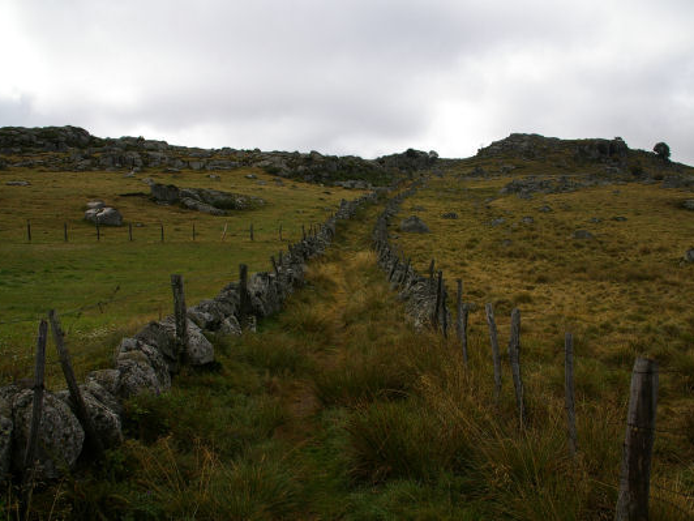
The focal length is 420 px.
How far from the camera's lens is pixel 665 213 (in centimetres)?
4170

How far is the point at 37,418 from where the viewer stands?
160 inches

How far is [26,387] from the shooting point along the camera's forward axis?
15.2 ft

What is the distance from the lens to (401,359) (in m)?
7.77

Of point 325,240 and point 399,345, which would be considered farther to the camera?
point 325,240

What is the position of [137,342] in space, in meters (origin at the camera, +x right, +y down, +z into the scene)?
(-3.51, 1.38, 7.11)

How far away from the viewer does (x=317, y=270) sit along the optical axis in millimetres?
20248

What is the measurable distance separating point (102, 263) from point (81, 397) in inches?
801

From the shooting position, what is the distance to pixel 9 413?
172 inches

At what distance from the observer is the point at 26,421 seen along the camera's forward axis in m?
4.28

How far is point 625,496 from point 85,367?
721 cm

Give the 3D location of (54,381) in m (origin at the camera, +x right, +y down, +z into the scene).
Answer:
(-4.21, 1.74, 6.10)

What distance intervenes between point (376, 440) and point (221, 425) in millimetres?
2392

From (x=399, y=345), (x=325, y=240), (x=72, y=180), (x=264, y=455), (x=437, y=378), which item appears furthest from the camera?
(x=72, y=180)

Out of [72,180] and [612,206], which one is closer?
[612,206]

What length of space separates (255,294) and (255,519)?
8.54 meters

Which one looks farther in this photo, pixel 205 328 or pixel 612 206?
pixel 612 206

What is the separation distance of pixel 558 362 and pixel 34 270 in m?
22.3

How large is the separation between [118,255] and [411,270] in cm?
1778

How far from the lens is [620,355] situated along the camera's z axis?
10.0 metres

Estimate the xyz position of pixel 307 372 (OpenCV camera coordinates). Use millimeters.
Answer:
(-874, 2467, 9274)

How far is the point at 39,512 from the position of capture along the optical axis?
3.94 meters

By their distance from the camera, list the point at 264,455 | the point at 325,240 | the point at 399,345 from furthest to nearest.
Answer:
the point at 325,240, the point at 399,345, the point at 264,455
